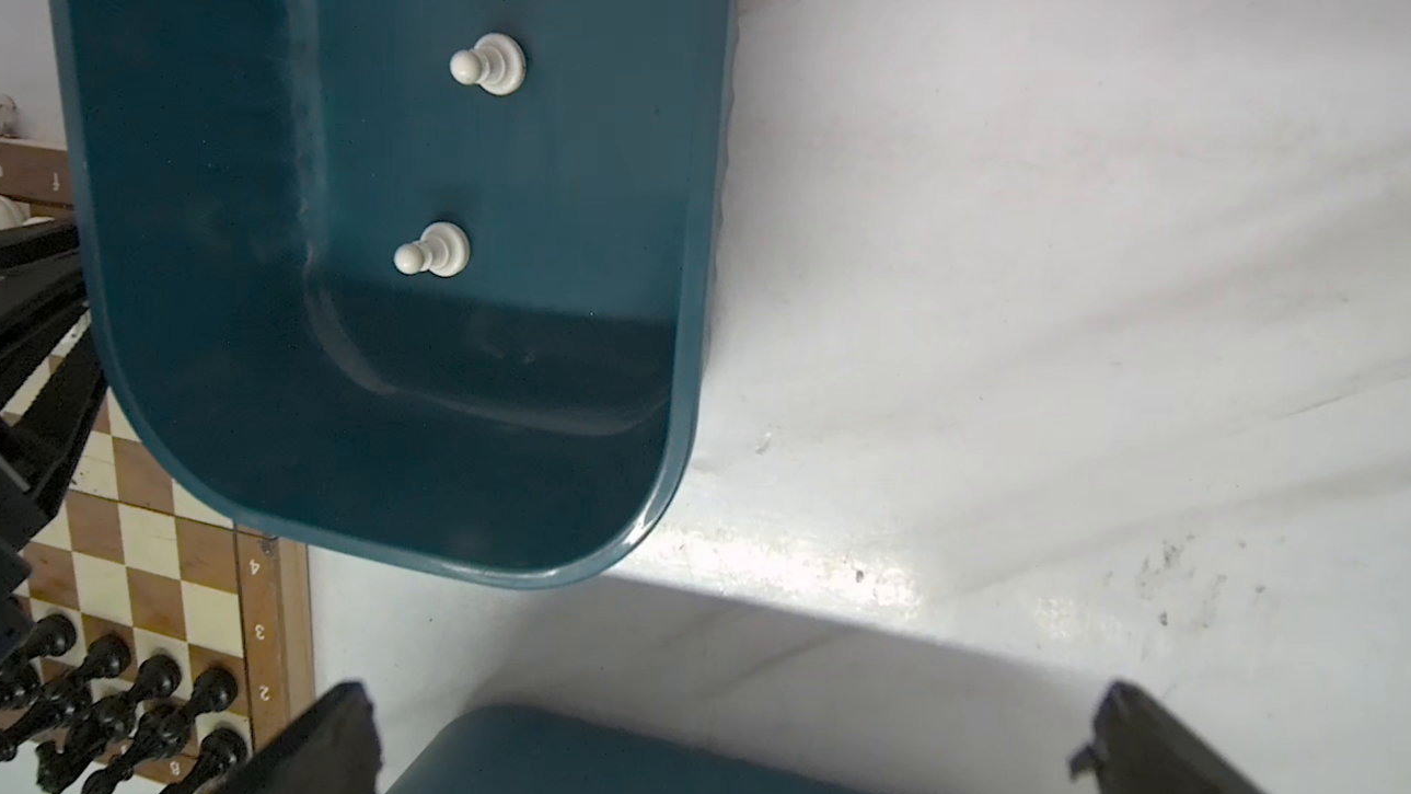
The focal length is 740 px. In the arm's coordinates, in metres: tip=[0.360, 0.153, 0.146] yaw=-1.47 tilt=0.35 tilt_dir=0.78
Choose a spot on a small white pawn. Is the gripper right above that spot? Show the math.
Small white pawn: pixel (438, 256)
Spot straight below the gripper: (819, 394)
Offset right in the image ~ -0.119 m
Offset up in the image ~ 0.036 m
Image right, in the arm's axes = (cos(yaw), sin(yaw)) = (cos(-1.47), sin(-1.47)) = (0.101, -0.995)
Image up, in the arm's axes = (-sin(yaw), cos(yaw)) = (0.995, 0.101)
Move = offset right * image right + offset up * image up = -0.119 * (0.101, -0.995) + 0.036 * (0.995, 0.101) = (0.024, 0.122) m
Target = tip + move = (0.360, 0.153) + (0.024, 0.122) = (0.384, 0.275) m
Distance to move = sqrt(0.024**2 + 0.122**2) = 0.124 m
Lined up (within 0.02 m)? 0.124 >= 0.02, so no
